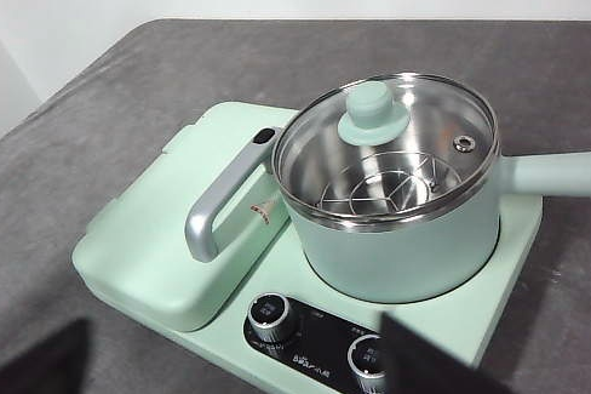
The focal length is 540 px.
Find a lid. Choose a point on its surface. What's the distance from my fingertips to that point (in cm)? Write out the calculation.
Where the fingertips would meet: pixel (235, 333), depth ≈ 12.3 cm
Lid: pixel (392, 149), depth ≈ 37.9 cm
Ahead = object depth - fingertip depth = 37.9 - 12.3 = 25.6 cm
Right of the fingertips ≈ 11.1 cm
Down from the fingertips ≈ -6.6 cm
Total distance = sqrt(ahead^2 + right^2 + down^2) = sqrt(25.6^2 + 11.1^2 + (-6.6)^2) = 28.7 cm
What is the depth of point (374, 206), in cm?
37.0
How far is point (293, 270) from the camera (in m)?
0.455
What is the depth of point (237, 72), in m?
0.848
